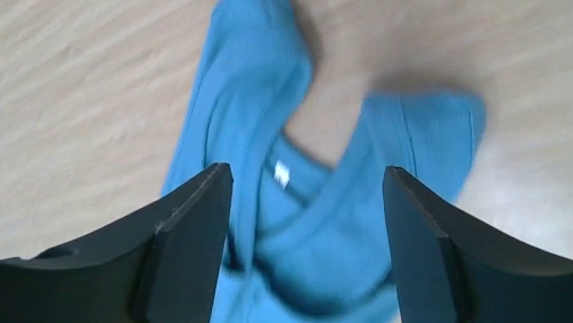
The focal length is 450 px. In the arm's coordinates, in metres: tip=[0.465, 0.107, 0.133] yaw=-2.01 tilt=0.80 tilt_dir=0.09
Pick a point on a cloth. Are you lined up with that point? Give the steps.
Cloth: at (304, 292)
Where the gripper would land if lowered straight down: (391, 120)
Error right in the picture ≈ -0.059 m
Error up in the picture ≈ -0.126 m
Picture right, in the arm's axes = (cos(yaw), sin(yaw)) = (cos(-2.01), sin(-2.01)) = (-0.425, -0.905)
Picture up, in the arm's axes = (-sin(yaw), cos(yaw)) = (0.905, -0.425)
Move = error right × picture right + error up × picture up = -0.059 × (-0.425, -0.905) + (-0.126) × (0.905, -0.425) = (-0.089, 0.107) m
Goal = tip + move = (0.465, 0.107) + (-0.089, 0.107) = (0.376, 0.214) m
Distance to move = √((-0.089)² + 0.107²) = 0.139 m
Lined up (within 0.02 m)? 0.139 ≥ 0.02, so no
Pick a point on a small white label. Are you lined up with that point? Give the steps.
Small white label: at (281, 175)
Where the gripper would land if lowered straight down: (391, 120)
Error right in the picture ≈ -0.078 m
Error up in the picture ≈ -0.049 m
Picture right, in the arm's axes = (cos(yaw), sin(yaw)) = (cos(-2.01), sin(-2.01)) = (-0.425, -0.905)
Picture up, in the arm's axes = (-sin(yaw), cos(yaw)) = (0.905, -0.425)
Move = error right × picture right + error up × picture up = -0.078 × (-0.425, -0.905) + (-0.049) × (0.905, -0.425) = (-0.011, 0.091) m
Goal = tip + move = (0.465, 0.107) + (-0.011, 0.091) = (0.454, 0.198) m
Distance to move = √((-0.011)² + 0.091²) = 0.092 m
Lined up (within 0.02 m)? 0.092 ≥ 0.02, so no
